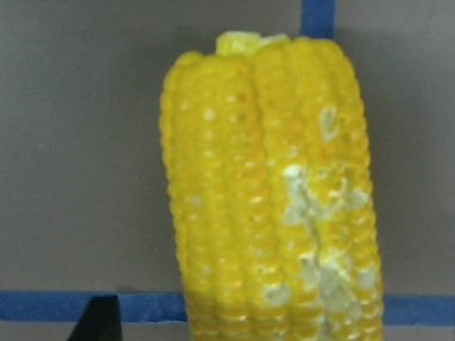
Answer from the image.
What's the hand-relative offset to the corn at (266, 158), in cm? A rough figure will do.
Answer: left 1 cm, up 5 cm and back 2 cm
